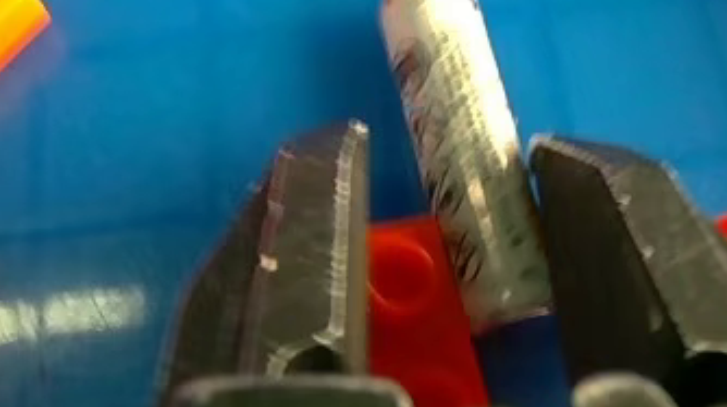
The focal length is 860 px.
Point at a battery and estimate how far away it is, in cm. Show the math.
Pixel: (440, 55)
Opposite edges: (419, 160), (517, 132)
Size in pixels = √((517 - 419)² + (160 - 132)²) = 102 px
Actual size ≈ 1.3 cm
Distance from the camera = focal length · actual size / size in pixels = 860 · 1.3 / 102 = 11.0 cm
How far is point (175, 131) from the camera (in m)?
0.116
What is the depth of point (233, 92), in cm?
11.9
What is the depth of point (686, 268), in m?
0.073
